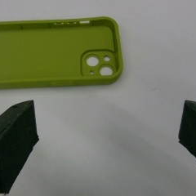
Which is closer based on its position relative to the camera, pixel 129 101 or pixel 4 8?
pixel 129 101

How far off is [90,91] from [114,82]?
1.01 inches

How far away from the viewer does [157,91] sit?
0.17 meters

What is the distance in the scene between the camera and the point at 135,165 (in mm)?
145

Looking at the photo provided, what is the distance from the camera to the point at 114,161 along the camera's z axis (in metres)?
0.15

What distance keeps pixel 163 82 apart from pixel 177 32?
2.59 inches

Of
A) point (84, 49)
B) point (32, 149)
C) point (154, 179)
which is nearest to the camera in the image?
point (32, 149)

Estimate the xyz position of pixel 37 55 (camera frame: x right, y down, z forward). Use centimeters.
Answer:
(-6.3, -4.4, 18.3)

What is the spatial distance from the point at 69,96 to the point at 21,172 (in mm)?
76

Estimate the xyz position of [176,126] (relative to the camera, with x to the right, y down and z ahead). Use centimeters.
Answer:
(6.9, 2.5, 15.8)

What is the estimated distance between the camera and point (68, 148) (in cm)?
15.0

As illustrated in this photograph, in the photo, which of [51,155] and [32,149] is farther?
[51,155]

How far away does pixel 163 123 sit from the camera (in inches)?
6.26

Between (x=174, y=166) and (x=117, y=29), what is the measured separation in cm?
13.8

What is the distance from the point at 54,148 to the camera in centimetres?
15.0

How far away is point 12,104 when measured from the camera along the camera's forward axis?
16.5 centimetres

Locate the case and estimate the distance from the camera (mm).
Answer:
(42, 55), 183 mm

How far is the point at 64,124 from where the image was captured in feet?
0.52
